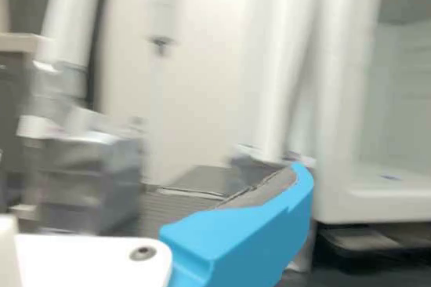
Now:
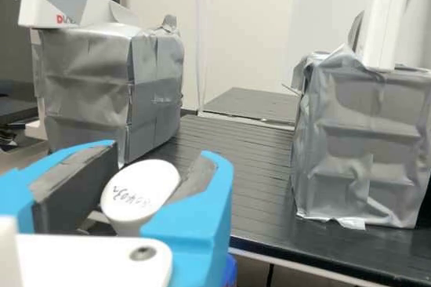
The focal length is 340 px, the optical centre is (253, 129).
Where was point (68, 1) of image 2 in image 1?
[57, 116]
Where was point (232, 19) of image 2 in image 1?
[193, 102]
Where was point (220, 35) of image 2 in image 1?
[183, 116]
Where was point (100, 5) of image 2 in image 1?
[81, 115]
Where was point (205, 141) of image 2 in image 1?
[161, 214]
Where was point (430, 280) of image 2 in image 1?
out of view
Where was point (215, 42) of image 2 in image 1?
[179, 122]
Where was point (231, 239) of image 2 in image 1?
hidden
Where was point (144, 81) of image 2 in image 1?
[112, 171]
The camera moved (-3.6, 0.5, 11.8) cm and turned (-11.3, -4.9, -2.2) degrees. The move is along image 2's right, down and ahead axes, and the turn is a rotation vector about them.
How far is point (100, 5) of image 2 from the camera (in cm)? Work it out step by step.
Match in image 1: (81, 115)
Lens distortion: small
Corrected for the turn = (81, 115) rotated by (11.3, 4.9, 2.2) degrees = (114, 42)
Parallax in y = 42 − 5 = 37 px
Pixels from centre = 42 − 129 = -87 px
Depth = (focal length × move down − pixels from centre × move ahead) / parallax = (340 × 0.5 − (-87) × 11.8) / 37 = (170 − (-1026.6)) / 37 = 1196.6 / 37 = 32.3 cm
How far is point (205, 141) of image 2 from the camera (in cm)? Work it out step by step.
Match in image 1: (161, 214)
Lens distortion: small
Corrected for the turn = (161, 214) rotated by (11.3, 4.9, 2.2) degrees = (192, 141)
Parallax in x = 192 − 205 = -13 px
Pixels from centre = 192 − 253 = -61 px
Depth = (focal length × move right − pixels from centre × move ahead) / parallax = (340 × (-3.6) − (-61) × 11.8) / (-13) = (-1224 − (-719.8)) / (-13) = -504.2 / (-13) = 38.8 cm
